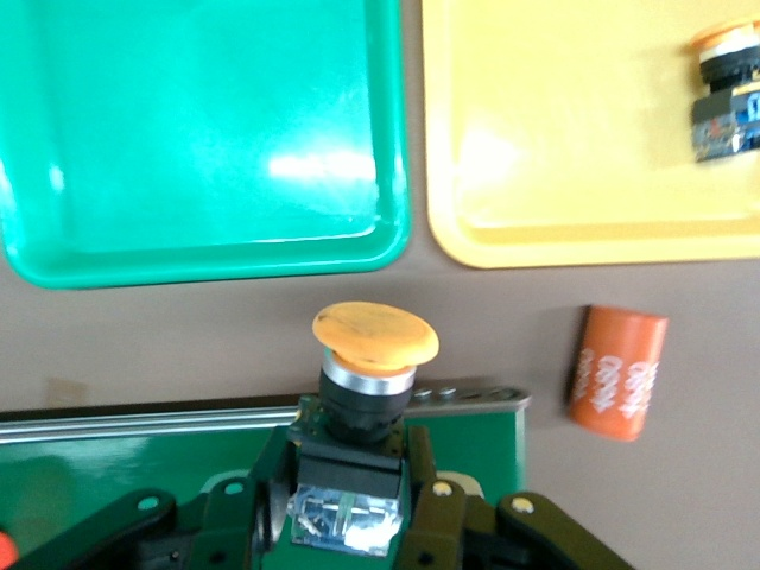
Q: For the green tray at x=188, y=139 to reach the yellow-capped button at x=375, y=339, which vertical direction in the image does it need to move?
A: Down
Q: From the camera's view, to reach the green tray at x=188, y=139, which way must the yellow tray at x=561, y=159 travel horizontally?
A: Left
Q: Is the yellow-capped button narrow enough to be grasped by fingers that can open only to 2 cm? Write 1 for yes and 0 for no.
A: 0
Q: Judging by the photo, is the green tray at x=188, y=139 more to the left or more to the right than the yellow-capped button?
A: Left
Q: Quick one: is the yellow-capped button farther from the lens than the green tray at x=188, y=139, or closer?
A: Closer
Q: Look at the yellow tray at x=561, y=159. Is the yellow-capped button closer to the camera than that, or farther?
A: Closer
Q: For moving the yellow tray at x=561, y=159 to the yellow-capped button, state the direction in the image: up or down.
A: Down
